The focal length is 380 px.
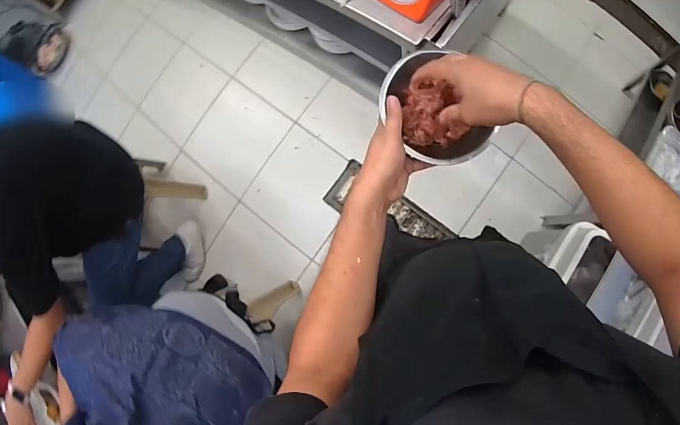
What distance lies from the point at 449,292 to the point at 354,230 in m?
0.17

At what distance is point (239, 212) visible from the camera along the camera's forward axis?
5.120 feet

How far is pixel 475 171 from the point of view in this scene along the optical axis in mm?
1384

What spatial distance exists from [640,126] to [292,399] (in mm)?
1391

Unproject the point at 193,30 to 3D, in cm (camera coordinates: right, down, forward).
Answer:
(-76.4, -89.8, 165.7)

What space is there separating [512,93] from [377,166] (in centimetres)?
19.4

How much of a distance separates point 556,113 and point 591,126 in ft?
0.12

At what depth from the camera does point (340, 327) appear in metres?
0.43

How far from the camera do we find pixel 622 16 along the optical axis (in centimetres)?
131.8

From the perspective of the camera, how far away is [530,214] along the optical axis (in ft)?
4.50

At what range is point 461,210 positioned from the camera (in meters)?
1.41

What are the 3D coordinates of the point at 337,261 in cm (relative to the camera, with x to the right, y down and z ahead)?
(-0.4, 6.0, 46.6)

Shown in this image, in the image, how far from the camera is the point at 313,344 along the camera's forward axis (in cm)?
43.0

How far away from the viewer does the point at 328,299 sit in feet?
1.47

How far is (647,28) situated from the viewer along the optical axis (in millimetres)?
1297

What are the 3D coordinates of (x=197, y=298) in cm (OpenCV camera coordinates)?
(-37.4, 21.7, 92.0)
